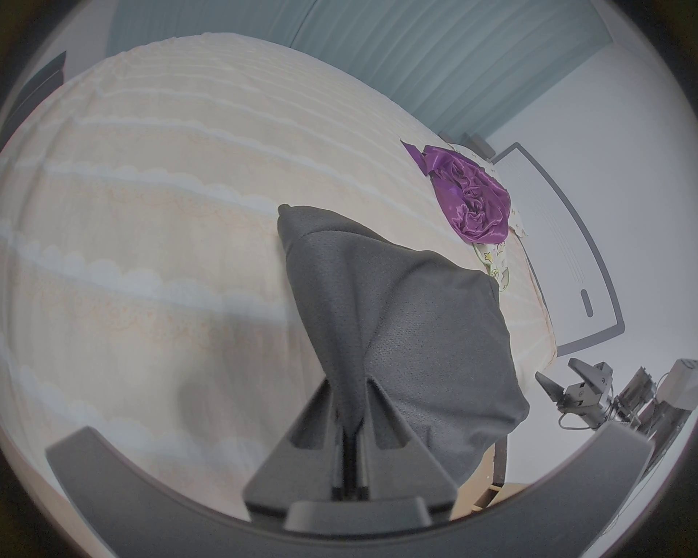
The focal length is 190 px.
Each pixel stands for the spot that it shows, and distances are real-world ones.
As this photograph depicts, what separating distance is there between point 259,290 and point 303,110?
285 mm

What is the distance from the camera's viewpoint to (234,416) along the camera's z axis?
0.070 m

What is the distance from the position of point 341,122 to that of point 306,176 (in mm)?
201

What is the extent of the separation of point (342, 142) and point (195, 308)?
0.874ft

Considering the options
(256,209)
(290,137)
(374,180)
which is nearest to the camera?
(256,209)

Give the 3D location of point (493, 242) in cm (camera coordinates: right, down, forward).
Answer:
(29.2, -7.3, 31.8)

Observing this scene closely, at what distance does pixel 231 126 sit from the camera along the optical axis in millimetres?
139

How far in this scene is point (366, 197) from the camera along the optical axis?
200 millimetres

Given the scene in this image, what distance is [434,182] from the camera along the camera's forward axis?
355mm

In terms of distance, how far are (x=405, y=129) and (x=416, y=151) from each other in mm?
231

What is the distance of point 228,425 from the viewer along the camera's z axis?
0.219ft

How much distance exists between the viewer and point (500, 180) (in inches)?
42.27

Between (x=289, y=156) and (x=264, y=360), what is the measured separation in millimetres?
180

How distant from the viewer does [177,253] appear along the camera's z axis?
8.4 cm

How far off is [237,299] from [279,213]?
70 millimetres

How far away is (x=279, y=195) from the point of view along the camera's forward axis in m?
0.138

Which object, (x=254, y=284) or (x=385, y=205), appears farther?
(x=385, y=205)

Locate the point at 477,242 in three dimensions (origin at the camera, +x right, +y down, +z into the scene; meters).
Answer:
(0.253, -0.072, 0.319)

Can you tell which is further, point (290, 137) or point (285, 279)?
point (290, 137)

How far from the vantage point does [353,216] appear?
6.85 inches

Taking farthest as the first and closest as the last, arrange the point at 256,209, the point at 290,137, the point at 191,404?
1. the point at 290,137
2. the point at 256,209
3. the point at 191,404

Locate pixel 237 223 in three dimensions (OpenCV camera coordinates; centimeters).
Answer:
(-7.2, -3.7, 11.1)

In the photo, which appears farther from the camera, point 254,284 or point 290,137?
point 290,137
